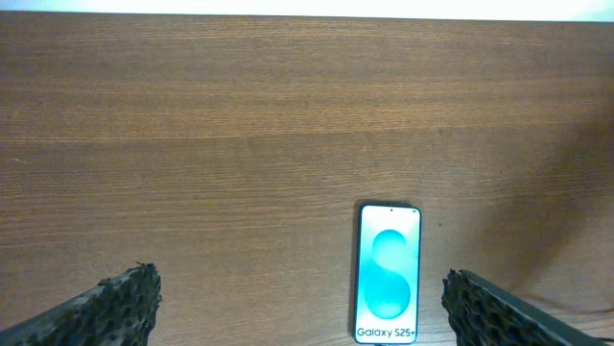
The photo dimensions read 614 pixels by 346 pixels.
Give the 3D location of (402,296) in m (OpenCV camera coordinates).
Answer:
(0.111, 0.144, 0.364)

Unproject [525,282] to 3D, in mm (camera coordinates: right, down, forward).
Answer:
(281, 140, 398)

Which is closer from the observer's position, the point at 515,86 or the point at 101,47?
the point at 101,47

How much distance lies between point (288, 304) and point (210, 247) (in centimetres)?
10.9

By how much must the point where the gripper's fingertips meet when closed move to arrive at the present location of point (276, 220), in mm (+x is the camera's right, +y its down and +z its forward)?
(-35, 21, 266)

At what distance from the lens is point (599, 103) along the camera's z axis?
17.40 inches

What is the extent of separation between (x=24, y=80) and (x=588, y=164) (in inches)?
28.02

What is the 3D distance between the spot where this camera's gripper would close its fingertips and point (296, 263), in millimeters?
274

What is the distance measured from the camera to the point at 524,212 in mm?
408

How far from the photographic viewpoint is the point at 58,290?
0.322 metres

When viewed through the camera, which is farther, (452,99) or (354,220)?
(452,99)

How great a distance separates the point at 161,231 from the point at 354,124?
255mm

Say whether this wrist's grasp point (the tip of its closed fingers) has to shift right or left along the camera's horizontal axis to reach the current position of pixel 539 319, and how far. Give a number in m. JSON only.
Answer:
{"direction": "right", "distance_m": 0.049}

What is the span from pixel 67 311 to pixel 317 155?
1.057ft

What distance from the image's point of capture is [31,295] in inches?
12.53

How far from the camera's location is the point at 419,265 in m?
0.380

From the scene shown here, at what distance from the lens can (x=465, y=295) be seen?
0.089m

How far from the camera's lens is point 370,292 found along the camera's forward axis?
0.361m

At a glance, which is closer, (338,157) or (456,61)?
(338,157)

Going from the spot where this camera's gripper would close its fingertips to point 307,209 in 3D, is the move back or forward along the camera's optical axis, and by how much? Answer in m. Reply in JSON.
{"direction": "forward", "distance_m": 0.272}

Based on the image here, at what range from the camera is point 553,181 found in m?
0.419

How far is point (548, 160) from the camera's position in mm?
421

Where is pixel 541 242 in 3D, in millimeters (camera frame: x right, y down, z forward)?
(309, 91, 407)

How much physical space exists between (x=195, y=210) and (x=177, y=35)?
8.16 inches

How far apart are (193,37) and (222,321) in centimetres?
32.7
